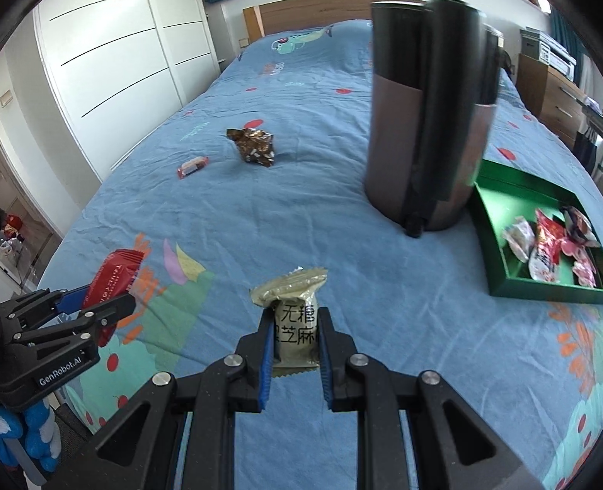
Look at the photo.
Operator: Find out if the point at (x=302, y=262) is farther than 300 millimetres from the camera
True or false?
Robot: false
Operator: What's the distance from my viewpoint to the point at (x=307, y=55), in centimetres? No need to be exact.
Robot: roughly 89 centimetres
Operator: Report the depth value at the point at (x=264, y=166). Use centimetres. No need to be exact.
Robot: roughly 35 centimetres
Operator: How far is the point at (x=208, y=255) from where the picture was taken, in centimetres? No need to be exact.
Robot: roughly 26 centimetres
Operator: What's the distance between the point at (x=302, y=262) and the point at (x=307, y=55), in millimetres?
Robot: roughly 1159 millimetres
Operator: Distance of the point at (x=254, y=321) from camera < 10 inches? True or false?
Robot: true
